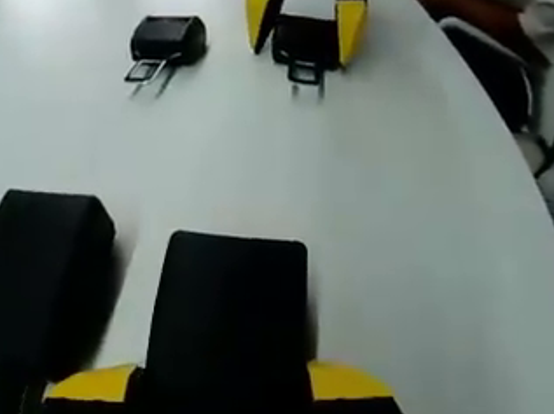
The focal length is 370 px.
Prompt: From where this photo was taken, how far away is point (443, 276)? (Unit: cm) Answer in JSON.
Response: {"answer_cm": 16.2}

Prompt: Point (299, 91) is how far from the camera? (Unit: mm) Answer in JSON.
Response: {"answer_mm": 245}

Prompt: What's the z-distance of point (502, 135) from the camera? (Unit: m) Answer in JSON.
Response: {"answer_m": 0.240}

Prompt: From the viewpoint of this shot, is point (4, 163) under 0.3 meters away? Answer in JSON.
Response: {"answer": true}

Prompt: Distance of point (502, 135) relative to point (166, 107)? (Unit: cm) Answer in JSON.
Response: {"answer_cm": 24.4}

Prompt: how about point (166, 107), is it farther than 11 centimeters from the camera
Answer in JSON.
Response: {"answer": true}

